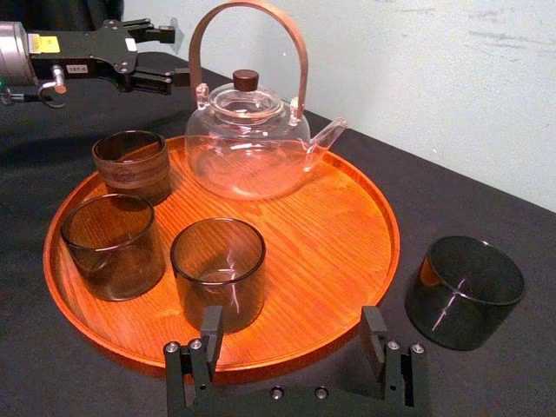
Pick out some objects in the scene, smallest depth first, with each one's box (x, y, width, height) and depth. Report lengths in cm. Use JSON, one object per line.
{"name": "dark glass cup", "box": [170, 218, 96, 116], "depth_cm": 29.0}
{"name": "dark glass cup", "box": [406, 236, 119, 114], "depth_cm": 29.0}
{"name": "dark glass cup", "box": [62, 194, 103, 107], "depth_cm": 30.5}
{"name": "dark glass cup", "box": [92, 130, 78, 75], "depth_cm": 32.0}
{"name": "round wooden tray", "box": [43, 136, 357, 247], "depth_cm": 33.0}
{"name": "clear glass teapot", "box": [185, 0, 162, 200], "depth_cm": 34.0}

